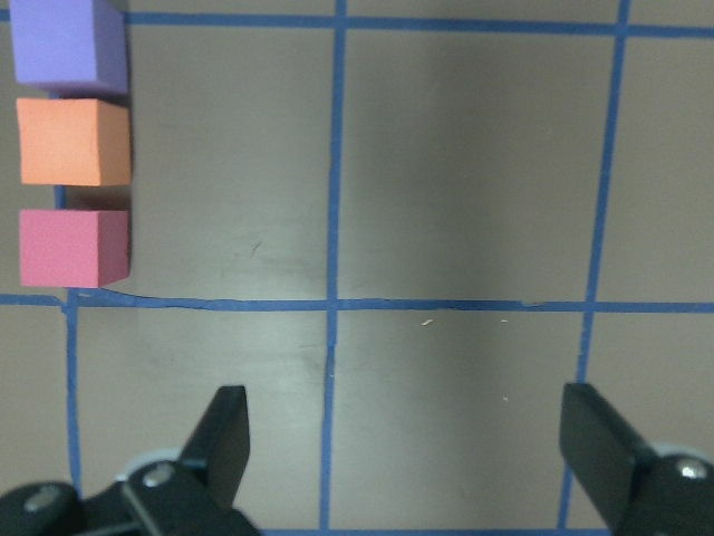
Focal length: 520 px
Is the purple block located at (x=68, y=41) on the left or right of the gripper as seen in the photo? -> Hmm, left.
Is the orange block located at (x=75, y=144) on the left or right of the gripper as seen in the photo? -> Hmm, left.
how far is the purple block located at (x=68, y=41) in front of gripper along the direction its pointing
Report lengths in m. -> About 0.244 m, forward only.
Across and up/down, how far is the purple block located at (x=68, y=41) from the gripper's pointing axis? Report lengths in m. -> The alignment correction needed for the purple block located at (x=68, y=41) in the gripper's frame is 0.231 m to the left and 0.152 m up.
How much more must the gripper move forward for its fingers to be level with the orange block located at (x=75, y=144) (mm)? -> Still 251 mm.
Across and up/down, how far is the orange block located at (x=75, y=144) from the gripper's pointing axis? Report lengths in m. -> Move 0.237 m to the left and 0.080 m up.
